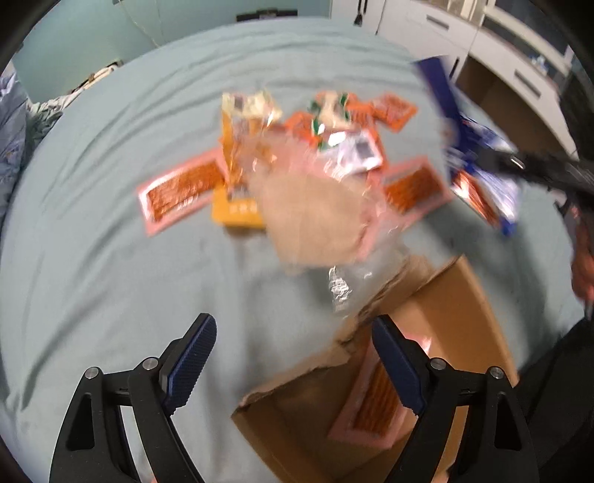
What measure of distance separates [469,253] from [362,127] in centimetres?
18.3

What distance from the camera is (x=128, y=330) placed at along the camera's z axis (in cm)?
15.3

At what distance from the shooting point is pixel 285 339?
16.1cm

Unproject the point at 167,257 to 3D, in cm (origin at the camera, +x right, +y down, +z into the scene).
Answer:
(-10.9, 0.3, 17.7)

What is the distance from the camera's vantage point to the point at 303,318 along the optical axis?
16.6cm

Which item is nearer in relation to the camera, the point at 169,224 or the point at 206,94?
the point at 169,224

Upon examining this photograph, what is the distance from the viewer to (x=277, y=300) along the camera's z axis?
0.562 ft

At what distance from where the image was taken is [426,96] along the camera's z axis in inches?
11.30

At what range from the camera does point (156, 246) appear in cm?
18.0

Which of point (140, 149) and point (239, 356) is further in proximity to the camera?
point (140, 149)

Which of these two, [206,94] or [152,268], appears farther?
[206,94]

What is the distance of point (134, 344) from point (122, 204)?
149 mm

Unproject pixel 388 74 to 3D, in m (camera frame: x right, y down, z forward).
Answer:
(0.183, -0.341, 0.305)

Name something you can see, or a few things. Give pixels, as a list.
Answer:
- torn brown cardboard box [446, 305]

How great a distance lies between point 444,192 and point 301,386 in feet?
0.78

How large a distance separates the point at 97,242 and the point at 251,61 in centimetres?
39.2

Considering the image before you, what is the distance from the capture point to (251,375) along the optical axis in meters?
0.15

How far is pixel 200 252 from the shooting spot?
18.0 cm
